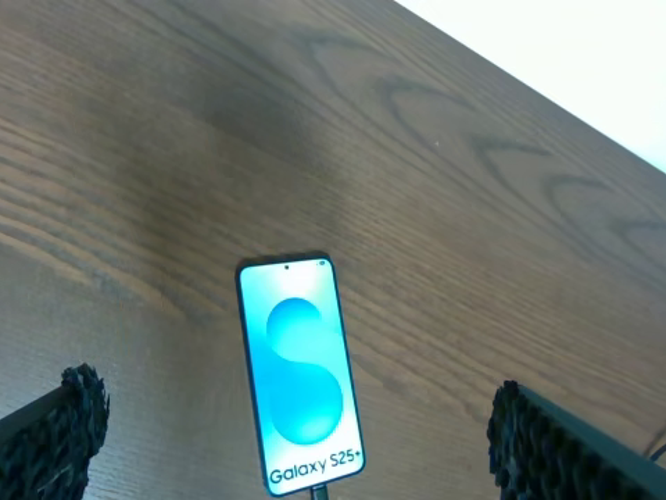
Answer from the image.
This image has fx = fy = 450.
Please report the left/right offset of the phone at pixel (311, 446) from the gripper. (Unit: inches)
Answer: 0.4 inches right.
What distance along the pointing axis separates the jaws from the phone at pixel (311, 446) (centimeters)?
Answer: 14.8 centimeters.
